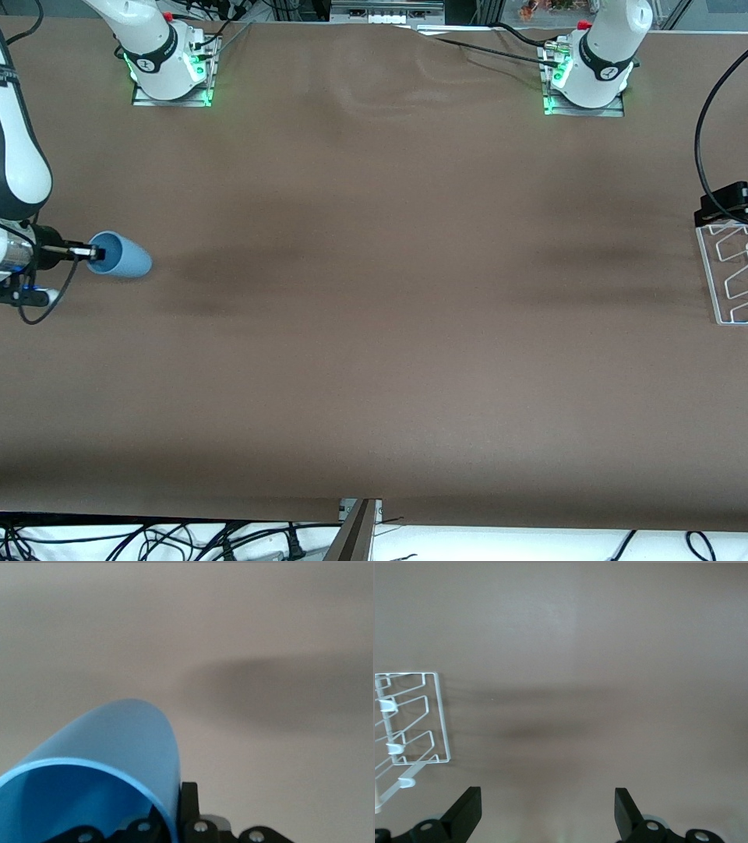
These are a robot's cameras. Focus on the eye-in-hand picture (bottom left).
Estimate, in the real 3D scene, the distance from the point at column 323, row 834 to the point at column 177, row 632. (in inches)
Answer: 11.0 in
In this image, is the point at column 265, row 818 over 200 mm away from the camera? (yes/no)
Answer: yes
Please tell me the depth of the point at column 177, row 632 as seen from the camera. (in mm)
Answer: 288 mm
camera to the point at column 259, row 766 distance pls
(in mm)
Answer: 345 mm
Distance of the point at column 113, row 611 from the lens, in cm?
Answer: 29.0 cm
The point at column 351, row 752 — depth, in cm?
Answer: 31.4 cm
